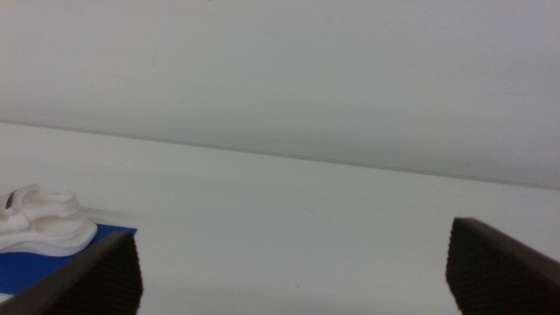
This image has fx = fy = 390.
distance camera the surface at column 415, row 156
About 66.3 centimeters
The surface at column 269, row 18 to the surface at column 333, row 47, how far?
About 10.4 centimeters
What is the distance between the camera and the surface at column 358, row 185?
About 56.4 centimeters
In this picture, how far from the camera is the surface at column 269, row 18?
About 57.9 centimeters
